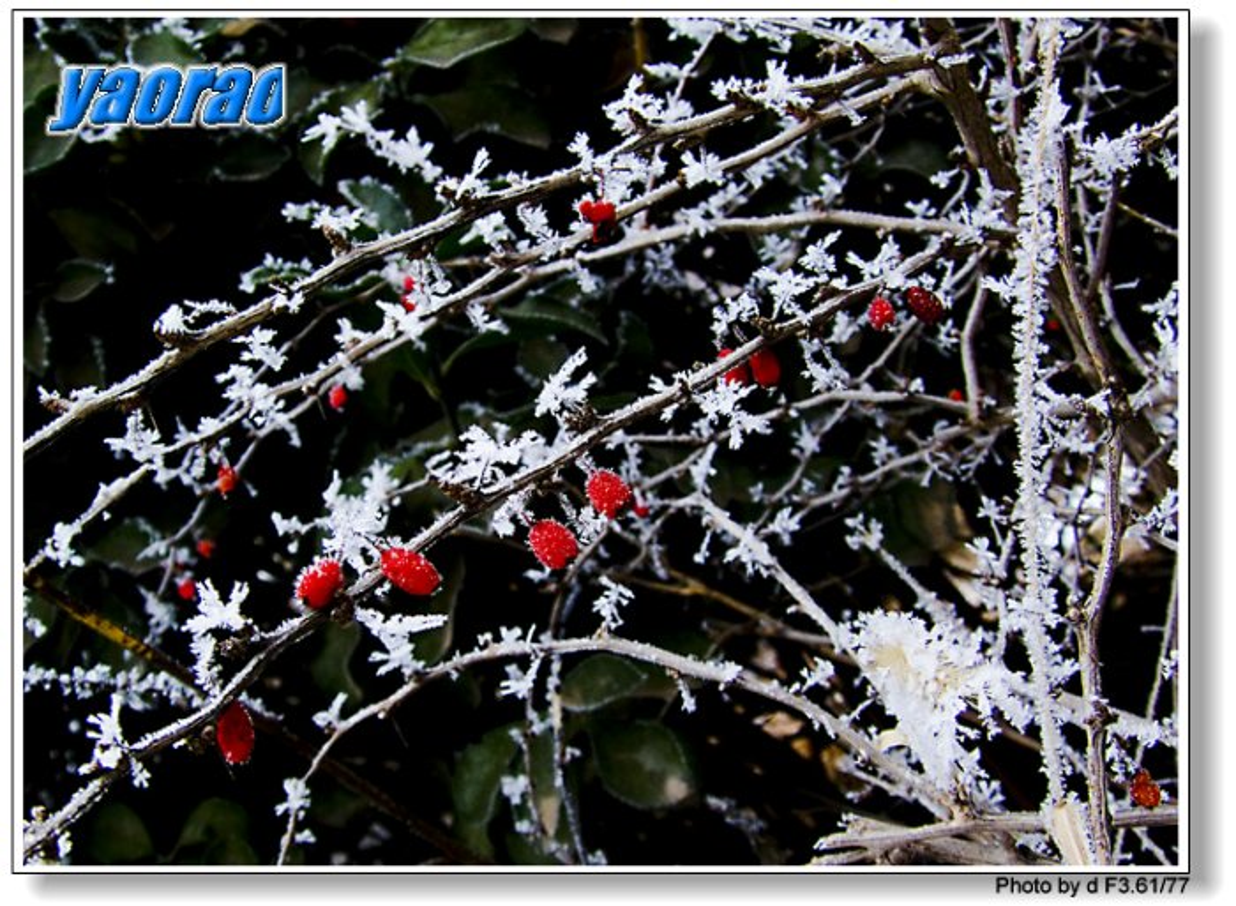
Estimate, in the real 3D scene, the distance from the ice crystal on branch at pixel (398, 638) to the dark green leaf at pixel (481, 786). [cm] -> Around 8.4 cm, point to point.
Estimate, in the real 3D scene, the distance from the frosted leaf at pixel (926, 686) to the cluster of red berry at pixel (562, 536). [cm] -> Around 6.1 cm, point to point.
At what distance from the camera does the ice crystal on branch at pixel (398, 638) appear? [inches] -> 11.7 in from the camera.
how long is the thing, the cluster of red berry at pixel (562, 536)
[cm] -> Around 1.7 cm long.
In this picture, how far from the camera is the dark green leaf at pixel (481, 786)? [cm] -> The dark green leaf at pixel (481, 786) sits about 37.0 cm away.
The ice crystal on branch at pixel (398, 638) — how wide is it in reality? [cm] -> Around 1.3 cm across.
